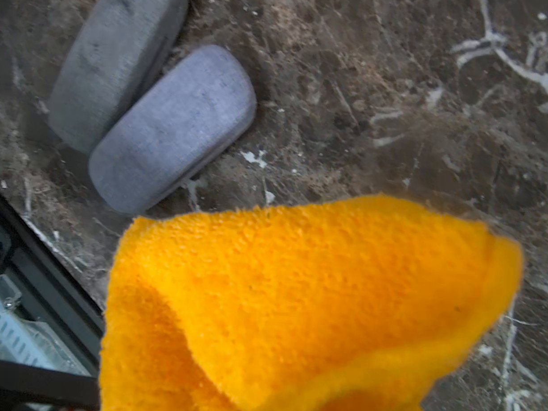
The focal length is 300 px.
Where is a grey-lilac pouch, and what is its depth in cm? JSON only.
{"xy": [196, 111], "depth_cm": 22.8}
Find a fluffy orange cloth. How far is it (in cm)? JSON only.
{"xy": [291, 321], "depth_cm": 7.7}
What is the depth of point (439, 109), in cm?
22.0
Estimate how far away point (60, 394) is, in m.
0.117
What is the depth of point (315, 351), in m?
0.075
